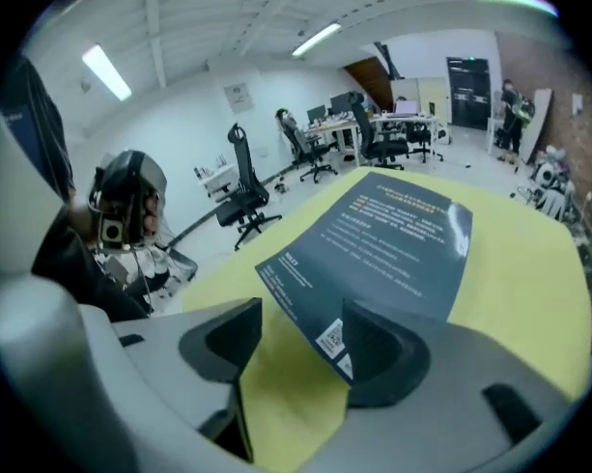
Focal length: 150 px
- How far away from the viewer does the point at <202, 126> sit in metres? Round it.
= 2.0
- From where the camera sits, does the point at <419, 135> lie nearer than the point at <267, 189>?
= yes
- What is the depth value of the point at <333, 162> in metres? Round it.
= 2.8
- please estimate depth for the point at <207, 155>
Report lengths in metres. Round it.
= 2.3
